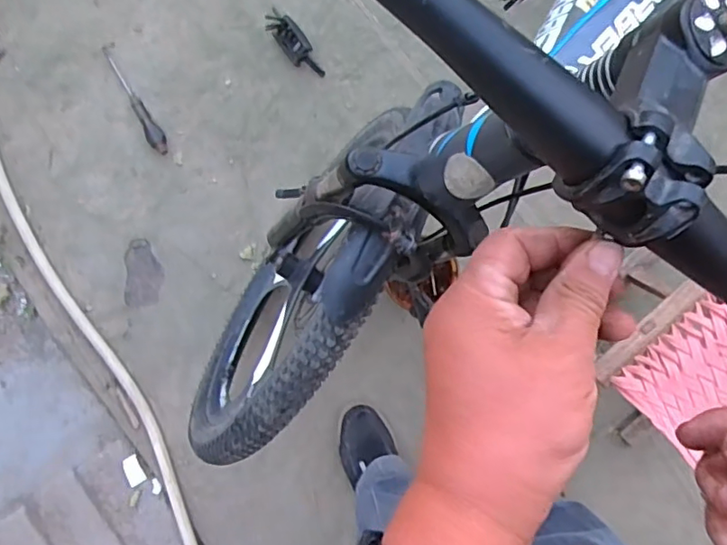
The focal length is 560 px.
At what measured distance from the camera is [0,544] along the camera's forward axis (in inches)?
37.14

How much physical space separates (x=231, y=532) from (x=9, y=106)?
872mm

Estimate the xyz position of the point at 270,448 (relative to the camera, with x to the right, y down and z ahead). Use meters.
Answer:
(-0.172, 0.324, 1.035)

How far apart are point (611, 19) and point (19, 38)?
1.041 meters

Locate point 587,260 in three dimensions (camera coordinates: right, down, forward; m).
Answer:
(0.095, -0.005, 0.239)

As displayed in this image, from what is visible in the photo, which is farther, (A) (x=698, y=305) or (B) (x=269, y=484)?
(B) (x=269, y=484)

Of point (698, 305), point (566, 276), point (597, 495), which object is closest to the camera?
point (566, 276)

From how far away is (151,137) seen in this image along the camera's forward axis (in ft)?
3.345

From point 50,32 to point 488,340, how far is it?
1.097 meters

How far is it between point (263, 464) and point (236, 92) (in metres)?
0.682

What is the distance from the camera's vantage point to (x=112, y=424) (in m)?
1.014

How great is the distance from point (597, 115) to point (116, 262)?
3.192 ft

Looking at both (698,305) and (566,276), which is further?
(698,305)

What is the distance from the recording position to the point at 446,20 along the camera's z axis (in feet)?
0.647

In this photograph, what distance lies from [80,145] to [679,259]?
3.385 feet

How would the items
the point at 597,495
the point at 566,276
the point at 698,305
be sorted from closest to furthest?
the point at 566,276 → the point at 698,305 → the point at 597,495

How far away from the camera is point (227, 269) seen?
103.4 centimetres

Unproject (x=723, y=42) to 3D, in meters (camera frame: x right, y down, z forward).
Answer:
(0.147, -0.094, 0.230)

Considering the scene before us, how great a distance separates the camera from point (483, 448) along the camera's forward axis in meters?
0.213

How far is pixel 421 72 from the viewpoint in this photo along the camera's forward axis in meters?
1.013

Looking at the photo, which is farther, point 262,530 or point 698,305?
point 262,530

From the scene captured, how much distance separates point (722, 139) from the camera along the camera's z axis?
1018 mm

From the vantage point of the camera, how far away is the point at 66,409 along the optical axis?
0.995m
